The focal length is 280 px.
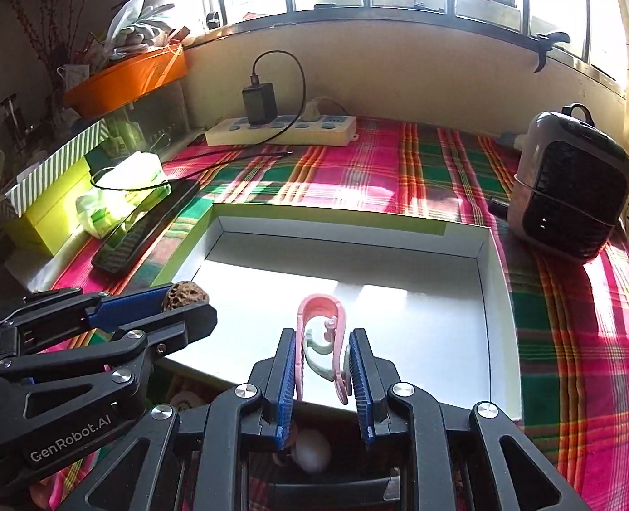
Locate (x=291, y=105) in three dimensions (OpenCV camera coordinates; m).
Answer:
(-0.045, -0.289, 0.482)

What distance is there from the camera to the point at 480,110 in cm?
37.8

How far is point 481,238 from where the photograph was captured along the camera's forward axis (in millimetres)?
194

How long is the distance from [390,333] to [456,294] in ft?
0.20

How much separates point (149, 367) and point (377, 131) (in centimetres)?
44.6

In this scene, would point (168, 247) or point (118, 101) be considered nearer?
point (168, 247)

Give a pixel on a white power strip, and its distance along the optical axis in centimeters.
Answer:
(286, 130), 39.0 centimeters

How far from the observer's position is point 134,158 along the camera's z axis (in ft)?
1.05

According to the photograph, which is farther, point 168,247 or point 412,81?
point 412,81

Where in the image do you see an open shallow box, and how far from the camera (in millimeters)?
[499,325], 148 millimeters

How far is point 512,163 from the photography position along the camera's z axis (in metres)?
0.34

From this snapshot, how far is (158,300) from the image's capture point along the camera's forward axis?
13.8cm

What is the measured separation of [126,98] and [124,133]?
0.264 ft

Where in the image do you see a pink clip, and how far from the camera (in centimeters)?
(322, 325), 12.0 centimeters

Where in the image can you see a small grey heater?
[571, 189]

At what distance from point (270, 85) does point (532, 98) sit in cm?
45.5

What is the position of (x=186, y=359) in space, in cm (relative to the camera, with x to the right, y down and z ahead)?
(-9.1, 7.2, 17.2)

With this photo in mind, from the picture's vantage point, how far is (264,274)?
0.22 meters

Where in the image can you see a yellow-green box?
[46,207]

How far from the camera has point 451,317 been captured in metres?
0.18

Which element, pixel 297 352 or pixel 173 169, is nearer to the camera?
pixel 297 352

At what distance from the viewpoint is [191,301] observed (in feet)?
0.43
